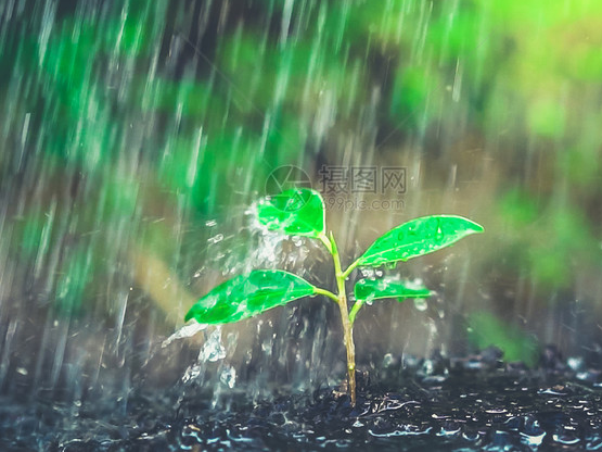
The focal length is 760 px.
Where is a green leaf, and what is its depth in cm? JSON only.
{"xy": [248, 296], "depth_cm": 24.4}
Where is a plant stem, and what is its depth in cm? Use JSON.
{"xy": [344, 316], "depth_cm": 25.8}
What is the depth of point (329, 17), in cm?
35.6
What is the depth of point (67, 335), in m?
0.361
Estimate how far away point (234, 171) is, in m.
0.359
